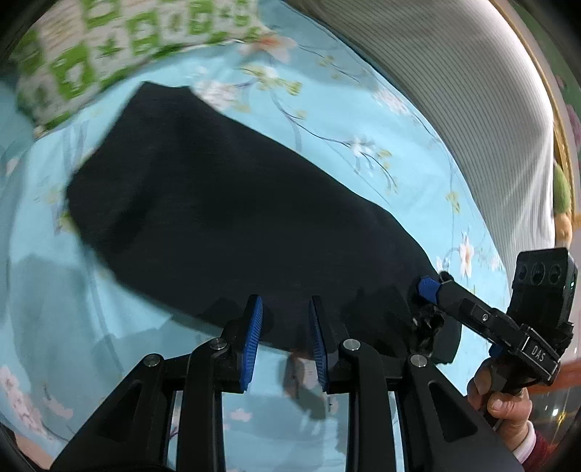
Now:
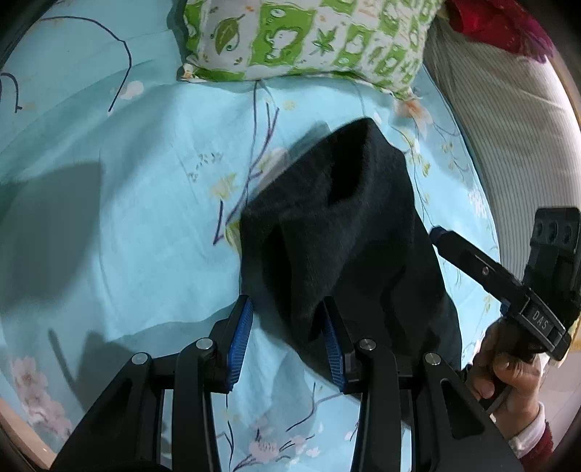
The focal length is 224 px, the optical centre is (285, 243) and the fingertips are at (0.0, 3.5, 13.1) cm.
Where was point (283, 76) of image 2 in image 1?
[103, 90]
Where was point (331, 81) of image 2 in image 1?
[151, 66]
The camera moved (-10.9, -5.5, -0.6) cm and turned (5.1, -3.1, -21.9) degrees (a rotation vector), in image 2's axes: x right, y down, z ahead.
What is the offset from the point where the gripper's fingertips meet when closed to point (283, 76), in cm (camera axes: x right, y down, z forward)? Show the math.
Match in image 1: (103, 90)
Lens distortion: too large to triangulate
Depth ~ 15.0 cm
Right of the camera ~ -0.2 cm
Down from the camera ~ -13.9 cm
From the fingertips = (right, down, depth) - fingertips = (-0.2, -13.9, 15.0) - (0.0, 3.5, 13.1) = (-0.2, -17.4, 1.9) cm
Is that point where the fingertips would close? no
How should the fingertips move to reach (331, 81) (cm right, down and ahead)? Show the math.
Match in image 1: (151, 66)
Lens distortion: too large to triangulate
Depth ~ 17.8 cm
Right of the camera ~ 4.5 cm
Down from the camera ~ -16.1 cm
From the fingertips = (right, down, depth) - fingertips = (4.5, -16.1, 17.8) - (0.0, 3.5, 13.1) = (4.5, -19.6, 4.7) cm
Is that point where the fingertips would close? no
